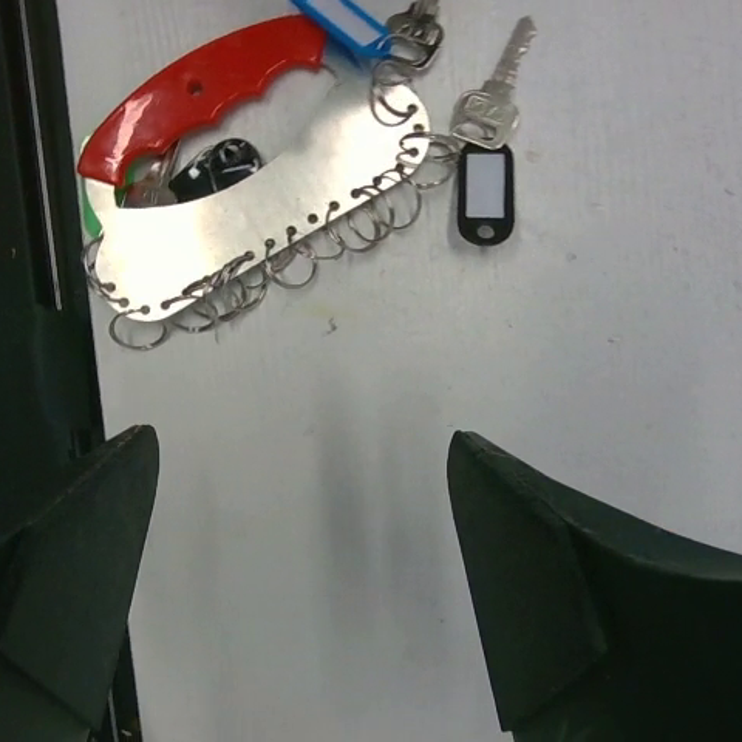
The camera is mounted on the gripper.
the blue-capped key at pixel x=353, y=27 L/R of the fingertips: Right
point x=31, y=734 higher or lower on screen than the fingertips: Lower
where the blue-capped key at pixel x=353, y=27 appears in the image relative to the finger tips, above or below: Above
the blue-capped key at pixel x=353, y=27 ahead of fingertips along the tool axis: 6.9 in
